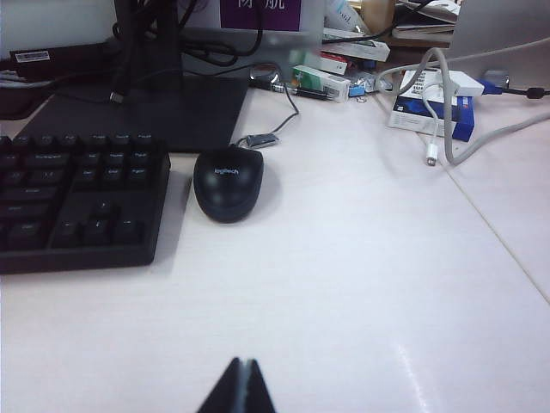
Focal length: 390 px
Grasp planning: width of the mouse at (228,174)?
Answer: 5.7 cm.
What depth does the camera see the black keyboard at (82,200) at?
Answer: 29.8 cm.
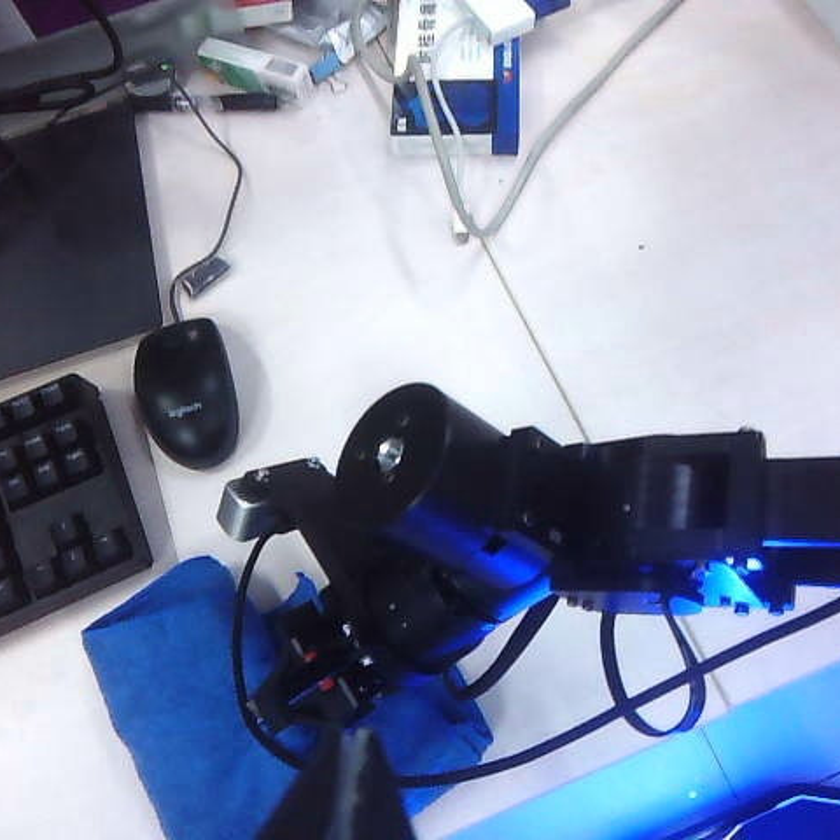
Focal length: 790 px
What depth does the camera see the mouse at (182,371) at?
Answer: 51.2 cm.
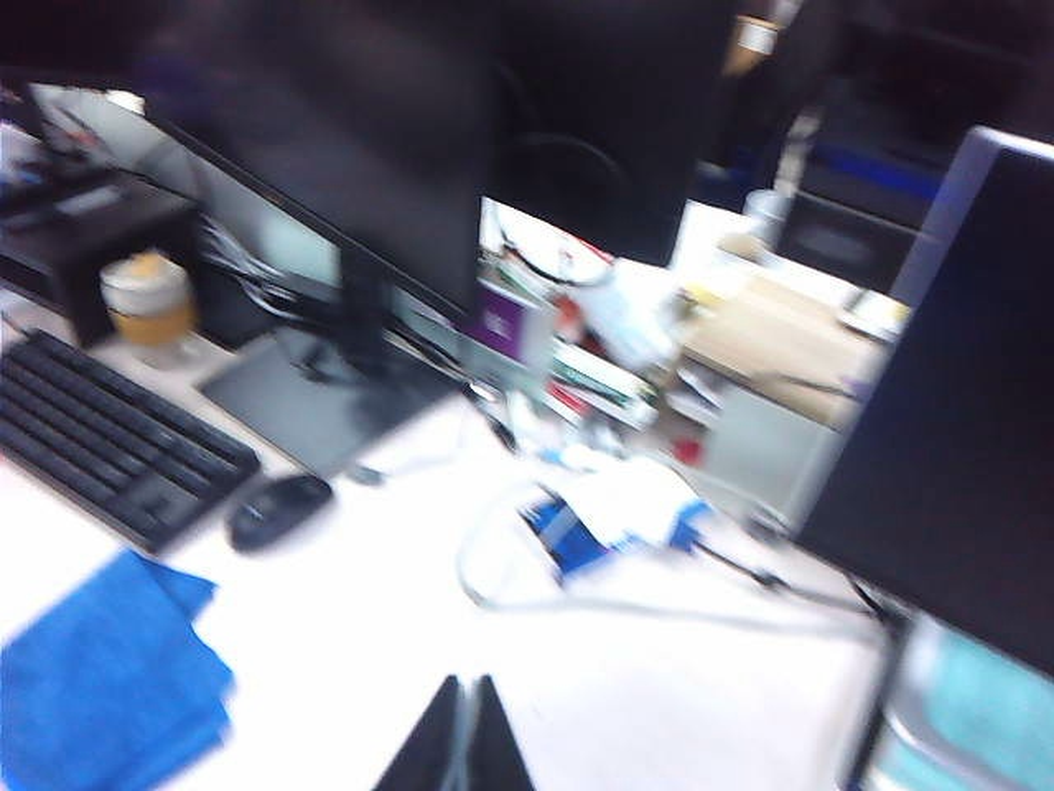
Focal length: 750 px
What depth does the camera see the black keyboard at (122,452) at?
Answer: 76.8 cm.
